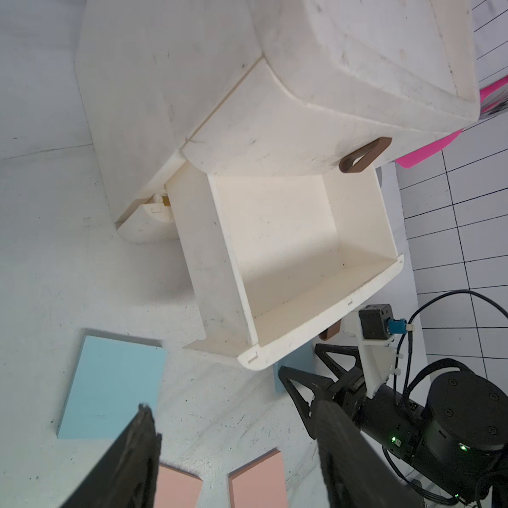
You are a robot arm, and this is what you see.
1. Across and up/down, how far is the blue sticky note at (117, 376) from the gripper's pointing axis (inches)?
Left by 4.1 inches; down by 5.0 inches
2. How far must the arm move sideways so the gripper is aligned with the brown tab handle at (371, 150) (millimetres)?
Right by 106 millimetres
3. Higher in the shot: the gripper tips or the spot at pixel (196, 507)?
The gripper tips
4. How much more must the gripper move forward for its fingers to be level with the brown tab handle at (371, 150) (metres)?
0.162 metres
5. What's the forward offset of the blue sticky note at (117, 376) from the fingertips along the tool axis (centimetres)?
12.6 centimetres
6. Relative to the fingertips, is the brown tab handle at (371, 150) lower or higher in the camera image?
Higher
